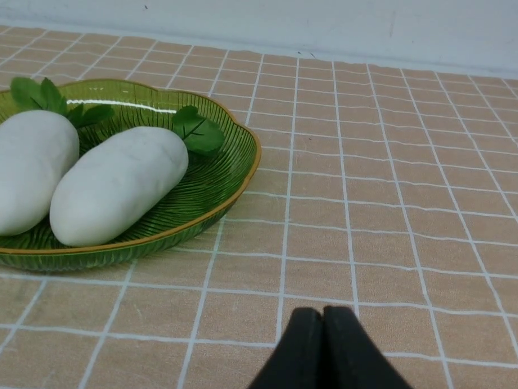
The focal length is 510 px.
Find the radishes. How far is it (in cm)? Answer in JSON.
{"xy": [74, 174], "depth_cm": 33.4}
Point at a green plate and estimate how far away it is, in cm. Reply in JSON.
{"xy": [205, 186], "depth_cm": 40.7}
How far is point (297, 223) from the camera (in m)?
0.396
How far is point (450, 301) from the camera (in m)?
0.344
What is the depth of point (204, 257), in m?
0.353
